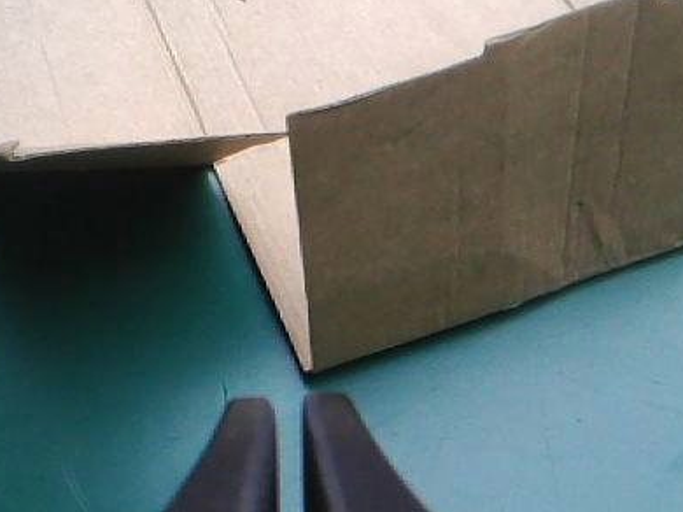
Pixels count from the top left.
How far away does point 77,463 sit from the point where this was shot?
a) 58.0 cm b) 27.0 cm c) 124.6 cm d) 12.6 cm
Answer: b
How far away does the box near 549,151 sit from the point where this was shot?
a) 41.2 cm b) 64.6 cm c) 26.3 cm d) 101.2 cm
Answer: c
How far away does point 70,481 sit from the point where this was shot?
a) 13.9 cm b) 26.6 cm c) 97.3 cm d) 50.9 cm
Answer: b
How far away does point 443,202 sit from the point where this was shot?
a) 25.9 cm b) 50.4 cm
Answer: a
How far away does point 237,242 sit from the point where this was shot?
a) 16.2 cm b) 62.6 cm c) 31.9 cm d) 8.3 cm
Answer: c
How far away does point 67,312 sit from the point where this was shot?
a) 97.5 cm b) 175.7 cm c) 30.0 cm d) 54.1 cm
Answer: c
